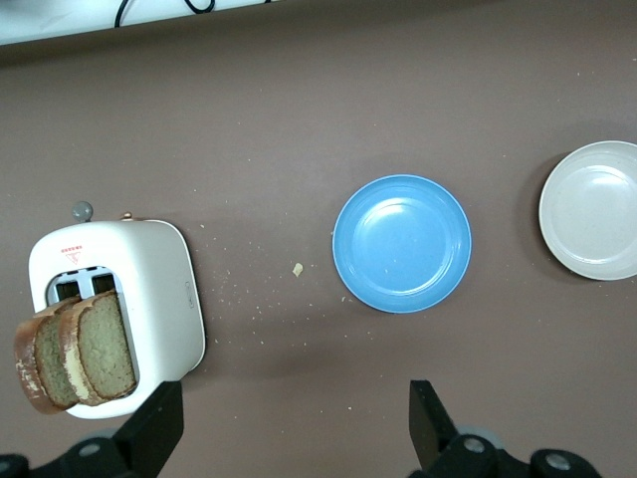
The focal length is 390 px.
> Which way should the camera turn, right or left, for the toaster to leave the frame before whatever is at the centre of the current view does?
Right
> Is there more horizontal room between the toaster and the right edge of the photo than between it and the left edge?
Yes
